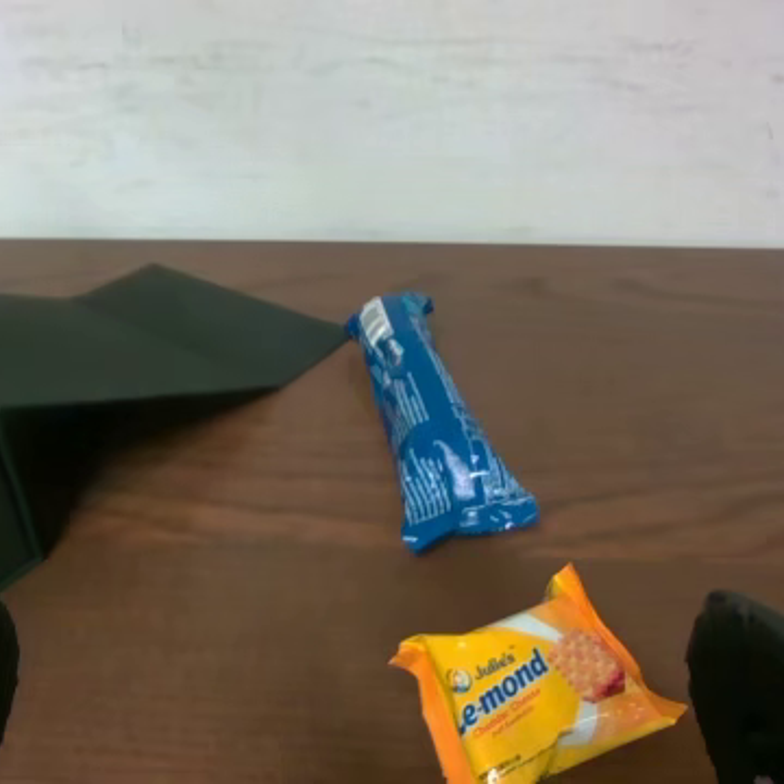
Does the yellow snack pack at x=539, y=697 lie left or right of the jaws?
Right

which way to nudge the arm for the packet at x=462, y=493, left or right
Right

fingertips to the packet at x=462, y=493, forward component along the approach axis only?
Roughly 18.3 cm

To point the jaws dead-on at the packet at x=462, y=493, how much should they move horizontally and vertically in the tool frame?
5.0 cm right and 9.4 cm down

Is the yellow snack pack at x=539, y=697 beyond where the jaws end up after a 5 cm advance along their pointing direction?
Yes

